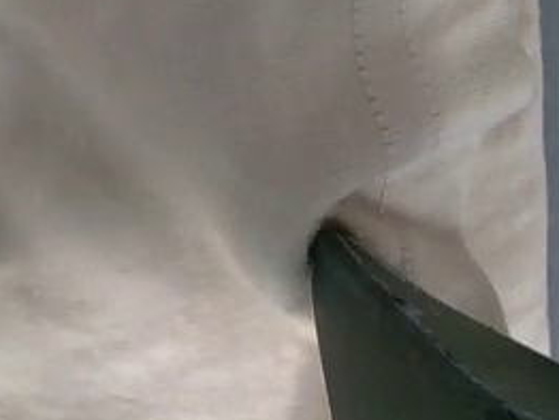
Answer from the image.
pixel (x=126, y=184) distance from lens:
13.6 centimetres
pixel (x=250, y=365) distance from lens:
16.5 centimetres
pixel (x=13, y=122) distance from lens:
12.7 centimetres
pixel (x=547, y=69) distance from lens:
13.3 centimetres
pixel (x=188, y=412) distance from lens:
17.1 centimetres
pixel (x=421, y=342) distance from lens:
9.9 centimetres
